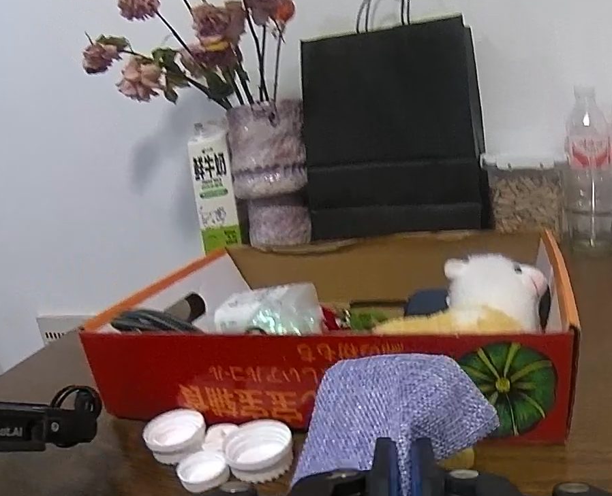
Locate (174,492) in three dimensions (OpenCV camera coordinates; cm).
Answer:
(-7.9, 13.3, 25.7)

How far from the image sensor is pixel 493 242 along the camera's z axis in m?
0.44

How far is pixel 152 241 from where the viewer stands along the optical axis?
3.513ft

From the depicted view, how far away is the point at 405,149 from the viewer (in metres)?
0.69

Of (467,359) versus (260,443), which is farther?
(260,443)

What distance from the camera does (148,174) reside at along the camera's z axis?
40.73 inches

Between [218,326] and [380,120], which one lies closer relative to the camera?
[218,326]

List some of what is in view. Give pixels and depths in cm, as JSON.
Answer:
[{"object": "purple woven cloth", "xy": [401, 397], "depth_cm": 15.3}, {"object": "red cardboard box", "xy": [265, 370], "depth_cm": 28.3}]

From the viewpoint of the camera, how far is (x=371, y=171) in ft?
2.34

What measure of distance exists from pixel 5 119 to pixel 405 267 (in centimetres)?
126.7

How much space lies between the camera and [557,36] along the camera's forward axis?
0.65 metres

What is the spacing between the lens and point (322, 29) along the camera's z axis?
80.1 cm

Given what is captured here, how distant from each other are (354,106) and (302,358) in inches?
20.20

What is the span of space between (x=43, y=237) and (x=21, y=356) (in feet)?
1.57

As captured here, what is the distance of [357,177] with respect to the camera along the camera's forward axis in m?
0.72

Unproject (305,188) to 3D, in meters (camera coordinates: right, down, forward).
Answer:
(-0.002, -0.095, 0.801)

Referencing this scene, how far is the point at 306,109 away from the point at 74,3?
29.30 inches

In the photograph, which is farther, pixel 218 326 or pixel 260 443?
pixel 218 326
